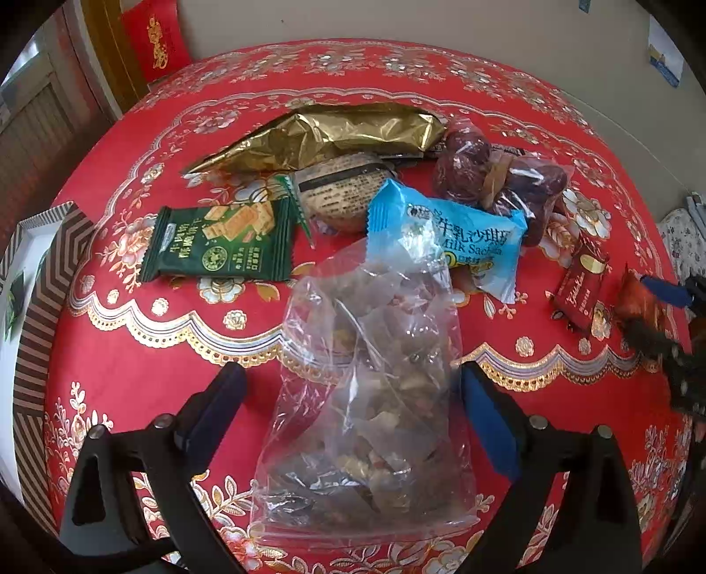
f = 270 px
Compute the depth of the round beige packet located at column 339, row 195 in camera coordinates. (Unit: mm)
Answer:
Somewhere near 131 mm.
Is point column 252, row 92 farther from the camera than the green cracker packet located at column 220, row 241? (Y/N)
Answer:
Y.
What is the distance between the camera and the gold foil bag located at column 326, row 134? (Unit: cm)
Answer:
It's 14.4 cm away.
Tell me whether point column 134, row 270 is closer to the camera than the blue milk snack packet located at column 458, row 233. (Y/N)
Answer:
N.
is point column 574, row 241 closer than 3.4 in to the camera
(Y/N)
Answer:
N.
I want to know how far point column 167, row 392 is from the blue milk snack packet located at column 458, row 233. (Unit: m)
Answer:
About 0.160 m apart.
